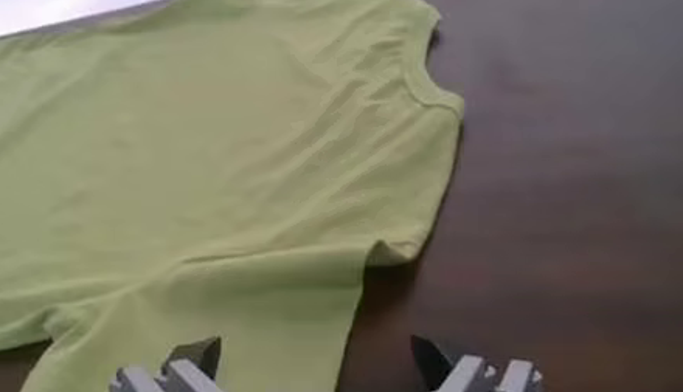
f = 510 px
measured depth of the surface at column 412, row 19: 52.1 centimetres.
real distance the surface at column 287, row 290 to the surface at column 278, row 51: 29.2 centimetres.
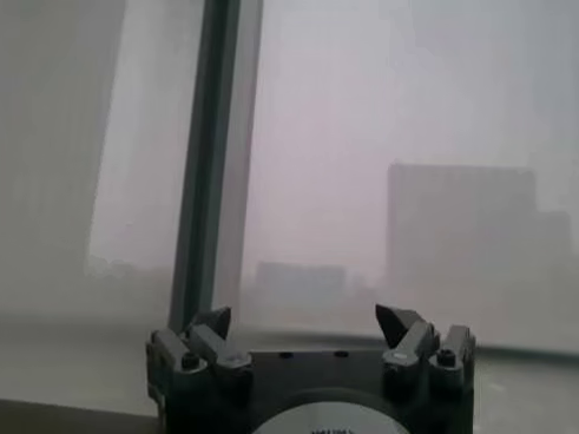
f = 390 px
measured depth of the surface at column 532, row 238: 91.1 centimetres.
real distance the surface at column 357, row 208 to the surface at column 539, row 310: 47.4 centimetres.
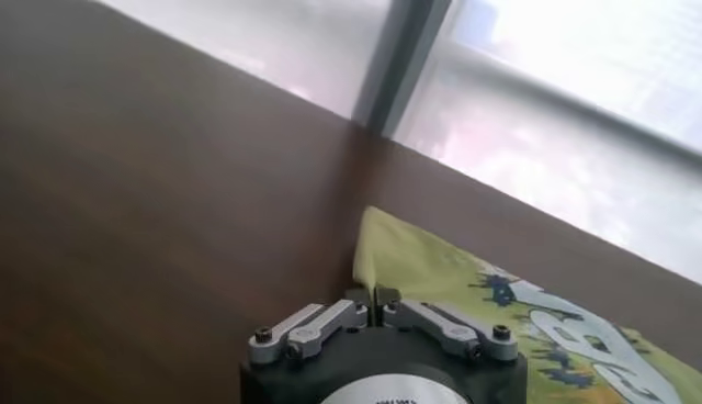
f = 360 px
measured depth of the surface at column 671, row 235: 64.9 centimetres.
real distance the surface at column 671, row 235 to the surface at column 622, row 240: 7.5 centimetres.
